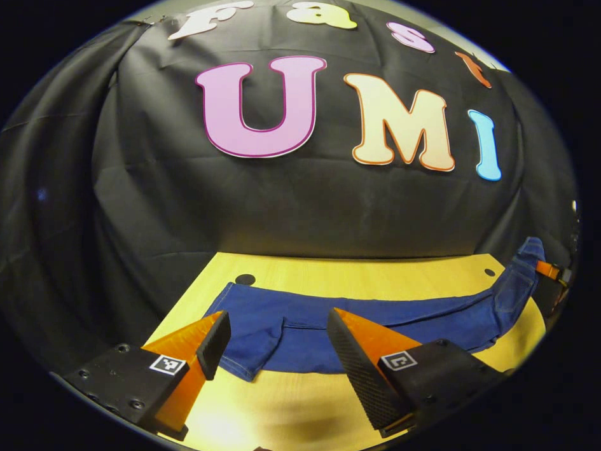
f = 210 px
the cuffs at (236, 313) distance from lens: 379 mm
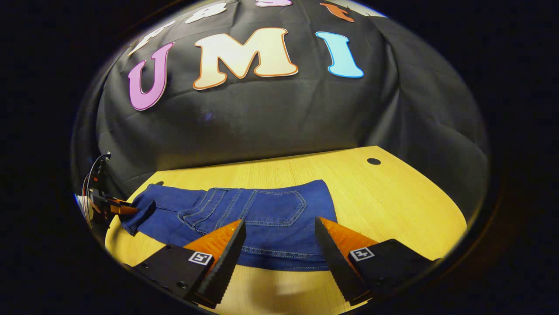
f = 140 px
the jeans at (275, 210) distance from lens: 259 mm
